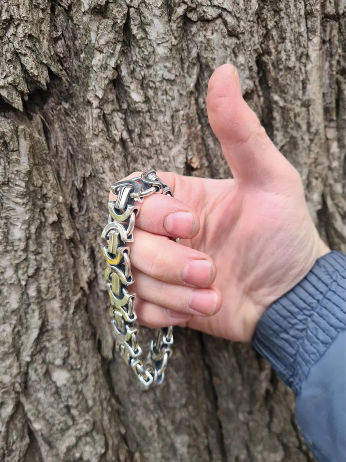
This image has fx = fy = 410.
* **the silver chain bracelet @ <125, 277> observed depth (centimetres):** 19.8
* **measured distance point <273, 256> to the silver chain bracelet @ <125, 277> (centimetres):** 8.4
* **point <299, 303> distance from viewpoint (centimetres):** 23.2
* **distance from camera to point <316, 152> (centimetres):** 25.4
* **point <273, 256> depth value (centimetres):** 22.8
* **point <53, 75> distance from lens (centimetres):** 21.6
